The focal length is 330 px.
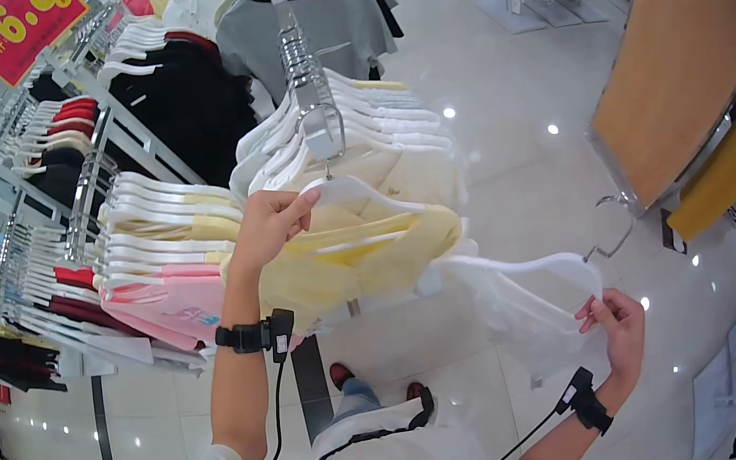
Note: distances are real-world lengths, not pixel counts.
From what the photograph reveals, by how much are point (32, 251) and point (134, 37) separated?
65.5cm

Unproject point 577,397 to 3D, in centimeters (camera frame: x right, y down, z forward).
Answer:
(30.7, 22.9, 34.5)

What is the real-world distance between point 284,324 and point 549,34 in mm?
2555

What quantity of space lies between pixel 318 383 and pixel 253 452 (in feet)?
3.51

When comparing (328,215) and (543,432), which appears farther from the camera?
(328,215)

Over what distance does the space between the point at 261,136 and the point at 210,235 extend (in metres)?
0.21

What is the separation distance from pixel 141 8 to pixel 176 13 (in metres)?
0.39

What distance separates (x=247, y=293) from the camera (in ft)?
1.19

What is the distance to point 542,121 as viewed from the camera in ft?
9.09

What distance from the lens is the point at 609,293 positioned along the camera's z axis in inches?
13.01

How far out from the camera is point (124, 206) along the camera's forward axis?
1.655 feet

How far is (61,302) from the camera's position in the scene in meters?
0.52

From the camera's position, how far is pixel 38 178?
569 millimetres

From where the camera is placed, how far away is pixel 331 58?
75.3 cm

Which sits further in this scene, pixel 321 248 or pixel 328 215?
pixel 328 215

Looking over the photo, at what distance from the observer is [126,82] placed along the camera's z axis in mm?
595

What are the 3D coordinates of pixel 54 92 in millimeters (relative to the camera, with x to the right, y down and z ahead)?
(-2071, -956, 1286)

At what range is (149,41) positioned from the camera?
1.949 ft

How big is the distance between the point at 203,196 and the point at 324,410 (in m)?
1.12

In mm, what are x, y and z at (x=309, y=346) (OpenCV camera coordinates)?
(-252, 525, 1392)
